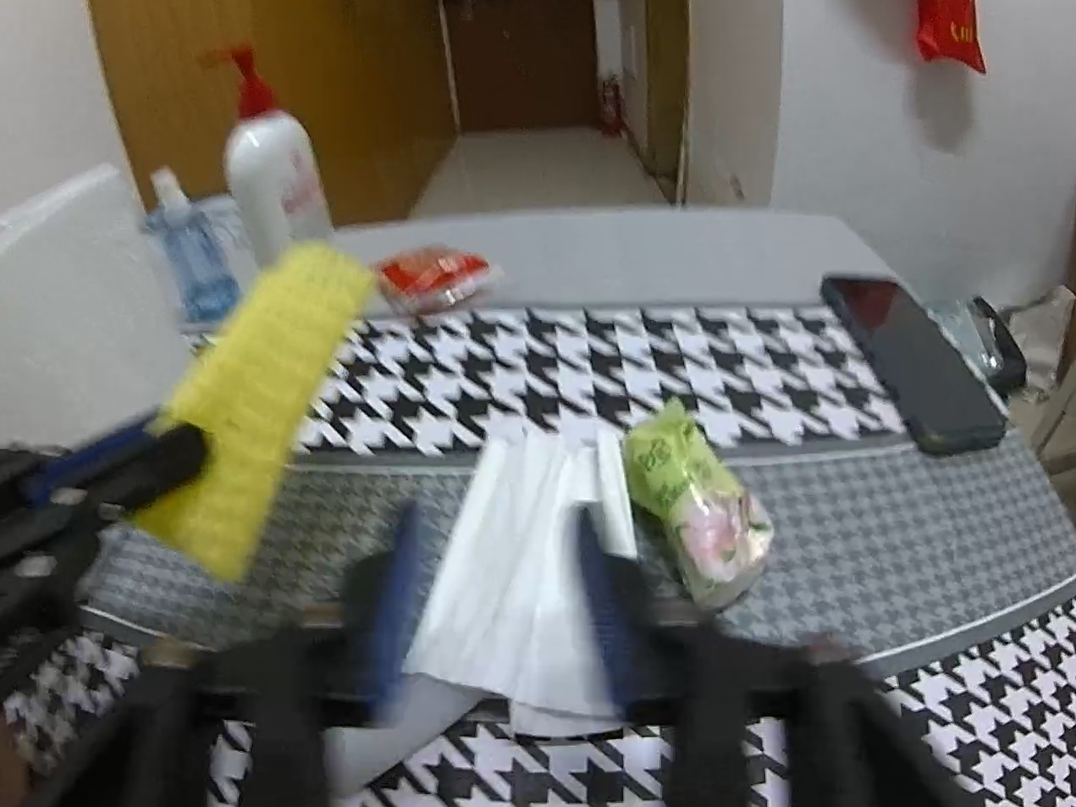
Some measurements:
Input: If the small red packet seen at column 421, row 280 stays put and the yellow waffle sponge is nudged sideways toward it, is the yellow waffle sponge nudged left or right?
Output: right
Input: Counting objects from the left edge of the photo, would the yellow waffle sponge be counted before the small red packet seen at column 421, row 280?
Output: yes
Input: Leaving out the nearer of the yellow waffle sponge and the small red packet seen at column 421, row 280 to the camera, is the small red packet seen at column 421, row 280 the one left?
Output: yes
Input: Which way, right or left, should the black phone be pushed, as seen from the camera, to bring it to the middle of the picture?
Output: left
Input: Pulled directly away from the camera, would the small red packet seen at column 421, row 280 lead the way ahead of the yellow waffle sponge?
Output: yes
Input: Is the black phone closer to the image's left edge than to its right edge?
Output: no
